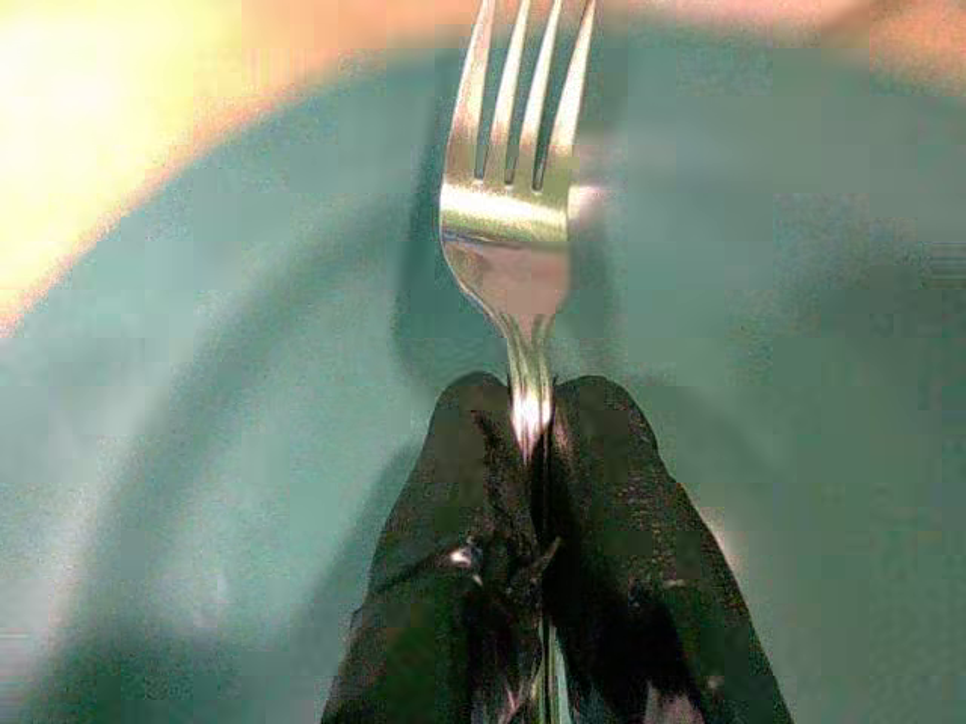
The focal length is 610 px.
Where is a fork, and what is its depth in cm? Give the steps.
Position in the image: (501, 207)
Edge pixels: (439, 219), (566, 232)
Size in pixels = sqrt((566 - 439)^2 + (232 - 219)^2) = 128 px
Actual size: about 2.4 cm
Distance from the camera = focal length * actual size / size in pixels = 610 * 2.4 / 128 = 11.4 cm
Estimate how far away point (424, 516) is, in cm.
6.6
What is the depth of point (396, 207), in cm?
11.5
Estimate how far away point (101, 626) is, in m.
0.09
